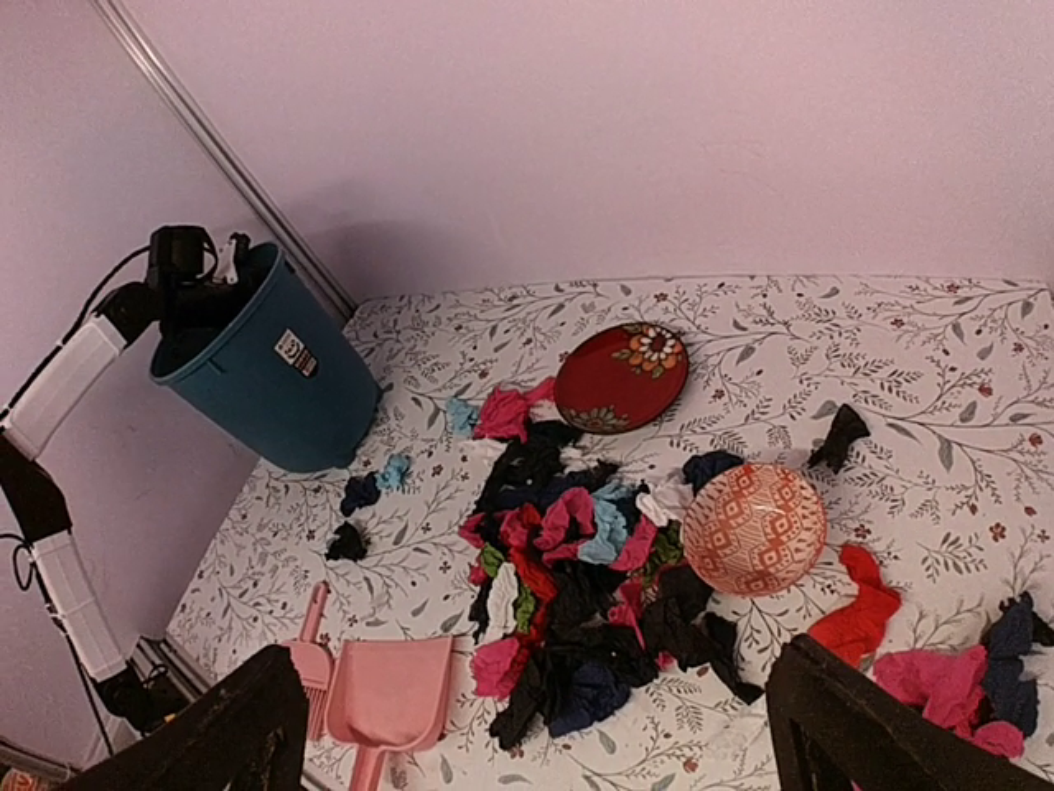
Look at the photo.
Input: A vertical line starts at the photo's centre and slides sideways. To cross the handle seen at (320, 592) before reaching a side edge, which way should it slide, right or left?
A: right B: left
Output: B
Input: If I push the handle from its left side, will it move away from the centre or toward the centre of the photo?
A: away from the centre B: toward the centre
Output: B
